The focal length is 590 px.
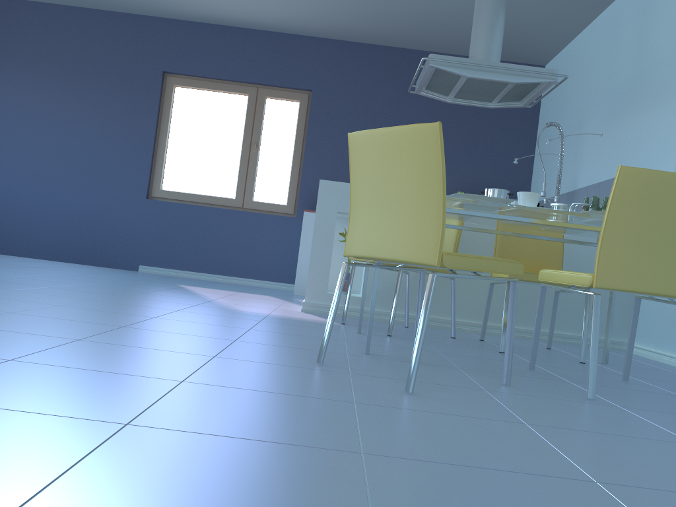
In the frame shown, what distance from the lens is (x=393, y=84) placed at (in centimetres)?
574

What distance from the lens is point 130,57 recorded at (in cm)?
573

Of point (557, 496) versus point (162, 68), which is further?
point (162, 68)

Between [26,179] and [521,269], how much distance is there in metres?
5.37

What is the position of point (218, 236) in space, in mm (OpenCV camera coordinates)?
(-1160, -164, 5701)

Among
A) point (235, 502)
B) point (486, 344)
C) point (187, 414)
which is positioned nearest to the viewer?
point (235, 502)

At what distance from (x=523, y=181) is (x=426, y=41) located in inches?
64.6

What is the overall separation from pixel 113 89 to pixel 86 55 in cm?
42

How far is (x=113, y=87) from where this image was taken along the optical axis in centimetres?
572

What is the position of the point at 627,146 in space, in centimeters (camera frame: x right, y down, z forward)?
(191, -70, 386)

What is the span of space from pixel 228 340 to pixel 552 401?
41.3 inches

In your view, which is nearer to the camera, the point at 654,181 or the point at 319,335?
the point at 654,181

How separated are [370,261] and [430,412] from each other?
1.64 m

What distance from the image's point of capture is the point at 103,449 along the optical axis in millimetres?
832

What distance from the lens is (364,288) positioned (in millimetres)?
2711

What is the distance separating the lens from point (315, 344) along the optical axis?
2.16m

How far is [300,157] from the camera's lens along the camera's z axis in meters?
5.77

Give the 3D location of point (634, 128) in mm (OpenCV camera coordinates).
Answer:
(1922, -810, 3792)

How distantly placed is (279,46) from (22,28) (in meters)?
2.52

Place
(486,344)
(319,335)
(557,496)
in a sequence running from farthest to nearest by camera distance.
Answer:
(486,344) → (319,335) → (557,496)

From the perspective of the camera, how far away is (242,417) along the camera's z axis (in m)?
1.09

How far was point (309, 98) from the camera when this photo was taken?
5.80 metres
